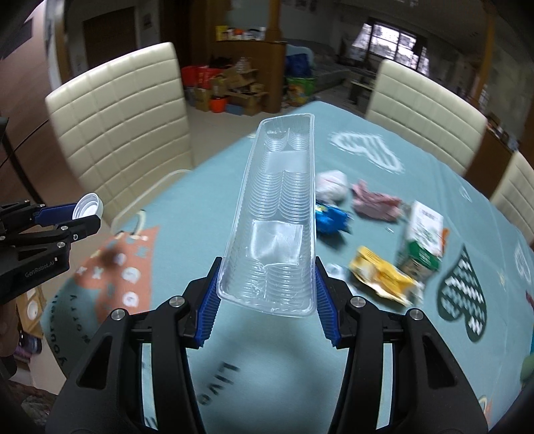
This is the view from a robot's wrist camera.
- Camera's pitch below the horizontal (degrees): 52°
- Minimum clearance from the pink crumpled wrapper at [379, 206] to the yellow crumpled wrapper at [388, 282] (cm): 6cm
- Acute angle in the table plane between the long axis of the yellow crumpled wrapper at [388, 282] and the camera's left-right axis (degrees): 37°
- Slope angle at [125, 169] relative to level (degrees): 87°
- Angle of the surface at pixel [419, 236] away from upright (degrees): 83°
